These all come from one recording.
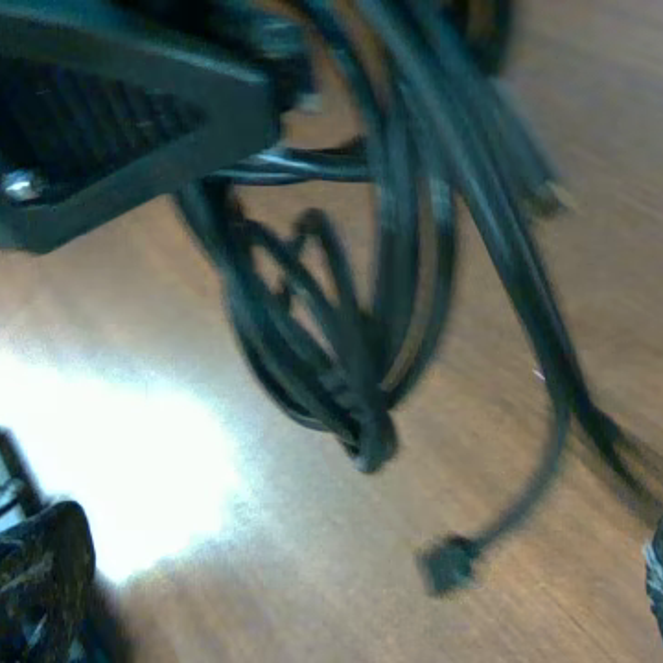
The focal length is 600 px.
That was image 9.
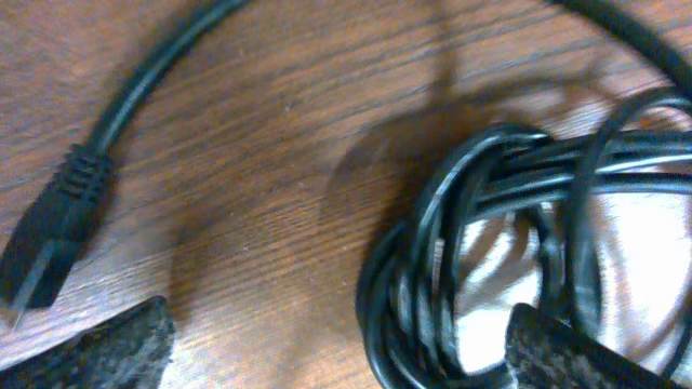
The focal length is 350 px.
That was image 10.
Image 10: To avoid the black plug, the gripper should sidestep right.
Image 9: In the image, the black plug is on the right.
